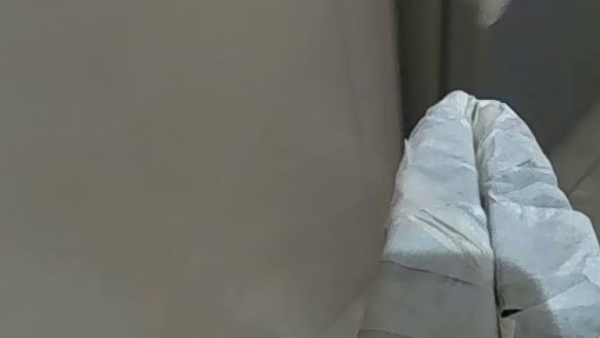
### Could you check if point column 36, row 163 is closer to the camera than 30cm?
no

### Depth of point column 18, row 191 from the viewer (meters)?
Estimated at 0.405m.

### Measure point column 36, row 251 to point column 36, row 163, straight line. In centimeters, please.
That's roughly 7.7cm.

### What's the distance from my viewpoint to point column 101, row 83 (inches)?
Approximately 15.6in.

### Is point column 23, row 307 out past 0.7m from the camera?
no

